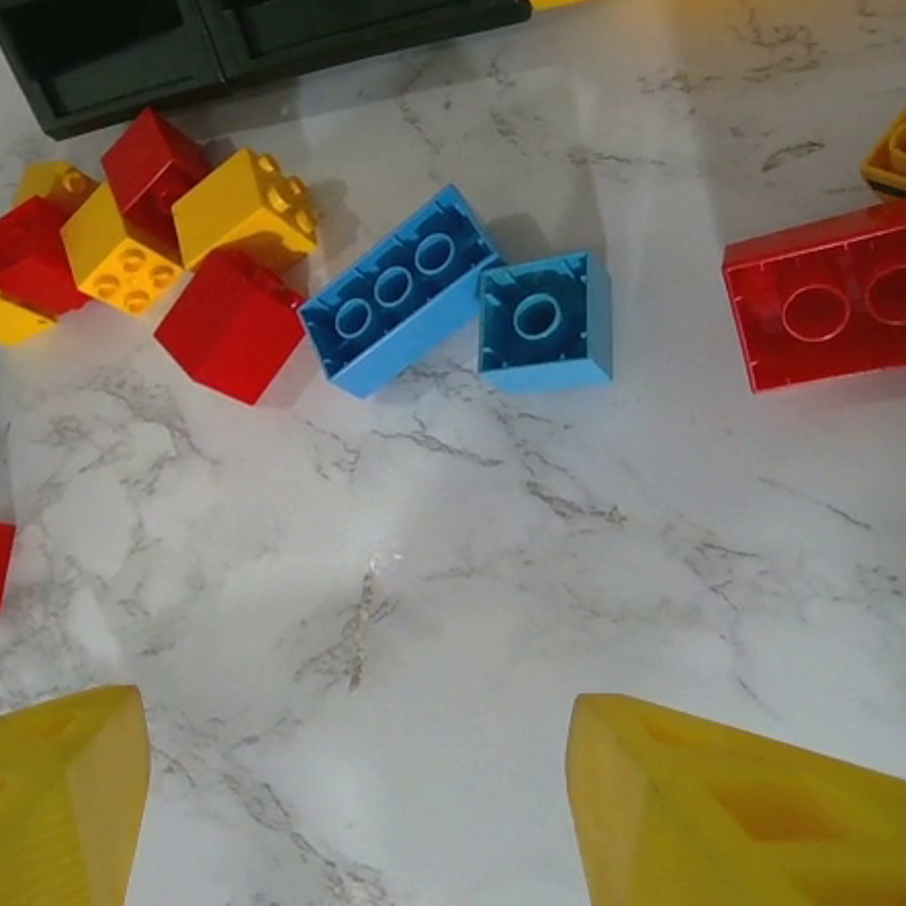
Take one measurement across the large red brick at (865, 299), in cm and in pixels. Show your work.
True size ~ 3.4 cm
Edges: (850, 213), (878, 370)
Apparent size = sqrt((878 - 850)**2 + (370 - 213)**2) = 159 px
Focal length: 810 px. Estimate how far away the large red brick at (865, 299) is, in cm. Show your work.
Distance from the camera = focal length * true size / apparent size = 810 * 3.4 / 159 = 17.3 cm
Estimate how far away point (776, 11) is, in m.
0.223
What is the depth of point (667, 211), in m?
0.226
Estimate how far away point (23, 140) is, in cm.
45.1
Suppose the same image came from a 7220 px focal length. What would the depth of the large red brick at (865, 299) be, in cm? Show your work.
Distance from the camera = focal length * true size / apparent size = 7220 * 3.4 / 159 = 154.4 cm
